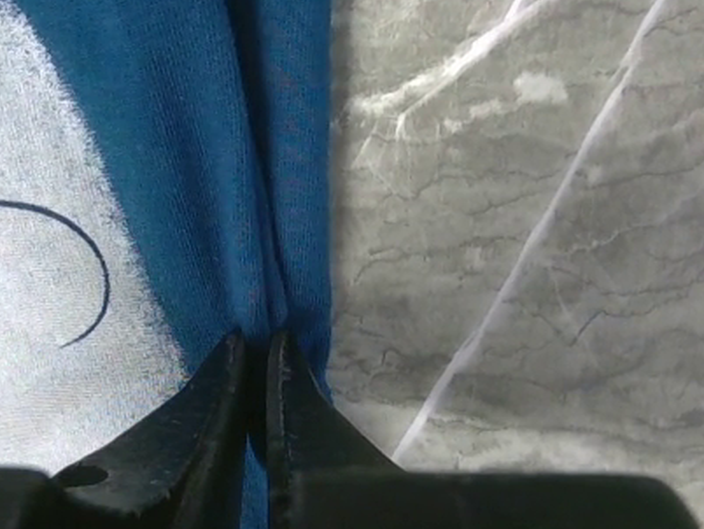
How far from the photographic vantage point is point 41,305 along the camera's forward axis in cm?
13.7

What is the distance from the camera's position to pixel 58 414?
14.5 centimetres

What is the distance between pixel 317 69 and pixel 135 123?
1.36 inches

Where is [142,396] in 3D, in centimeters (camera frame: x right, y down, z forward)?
(-4.4, 2.8, 14.3)

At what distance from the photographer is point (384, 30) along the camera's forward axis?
123 mm

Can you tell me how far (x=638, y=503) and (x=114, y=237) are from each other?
116mm

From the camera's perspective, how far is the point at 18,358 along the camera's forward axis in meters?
0.141

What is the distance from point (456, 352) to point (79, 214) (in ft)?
0.269

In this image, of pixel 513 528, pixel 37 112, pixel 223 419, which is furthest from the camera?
pixel 37 112

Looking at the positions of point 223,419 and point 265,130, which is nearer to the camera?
point 223,419

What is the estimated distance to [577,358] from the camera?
14.4 cm

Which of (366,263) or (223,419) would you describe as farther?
(366,263)

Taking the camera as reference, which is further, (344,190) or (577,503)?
(344,190)

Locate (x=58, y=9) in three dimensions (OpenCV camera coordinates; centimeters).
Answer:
(-5.2, -4.5, 11.6)

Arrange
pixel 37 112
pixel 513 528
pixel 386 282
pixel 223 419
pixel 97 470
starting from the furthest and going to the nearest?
pixel 386 282 > pixel 37 112 > pixel 223 419 > pixel 97 470 > pixel 513 528

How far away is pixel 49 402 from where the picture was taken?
0.145 m

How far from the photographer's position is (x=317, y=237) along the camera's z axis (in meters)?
0.135

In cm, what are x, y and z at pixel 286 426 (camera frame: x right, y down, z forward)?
(-0.9, 2.2, 9.3)

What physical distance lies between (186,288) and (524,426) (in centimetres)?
7.8

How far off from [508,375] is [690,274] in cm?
4.0

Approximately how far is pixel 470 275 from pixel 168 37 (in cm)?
7.3

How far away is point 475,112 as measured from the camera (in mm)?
127

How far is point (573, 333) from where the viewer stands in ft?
0.465
